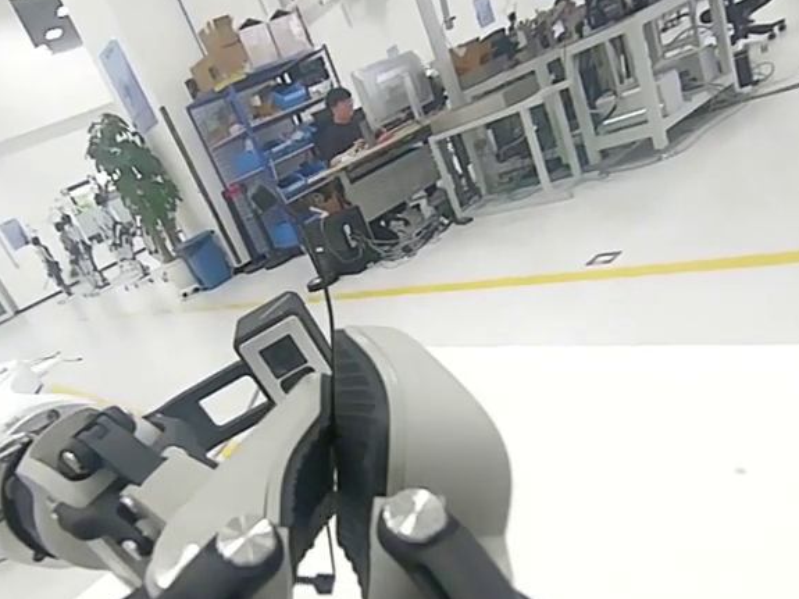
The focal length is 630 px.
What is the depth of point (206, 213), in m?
5.854
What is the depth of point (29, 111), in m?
7.309
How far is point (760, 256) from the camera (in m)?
2.137
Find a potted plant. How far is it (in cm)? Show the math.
Location: (117, 148)
Edges: (97, 120), (180, 237)
Size in pixels = sqrt((180 - 97)^2 + (237 - 120)^2) = 143 px
Real size: about 132.0 cm
Depth = focal length * real size / size in pixels = 630 * 132.0 / 143 = 581.5 cm
